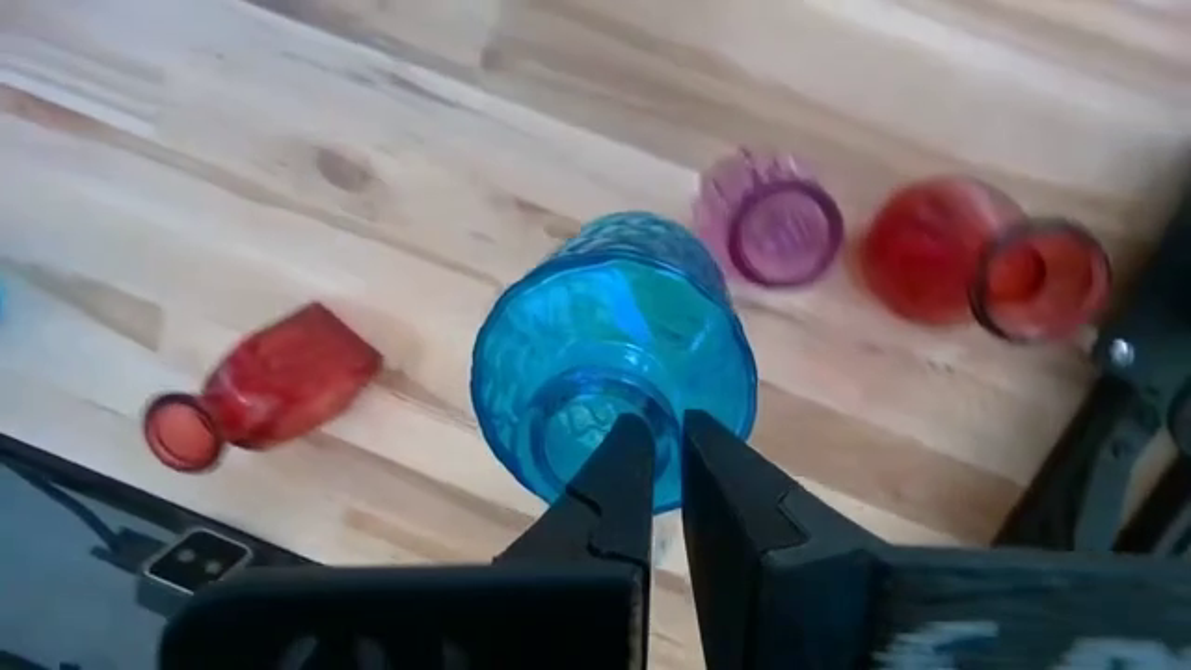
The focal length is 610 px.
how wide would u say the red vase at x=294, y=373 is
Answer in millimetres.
49 millimeters
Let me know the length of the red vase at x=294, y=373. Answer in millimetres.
113 millimeters
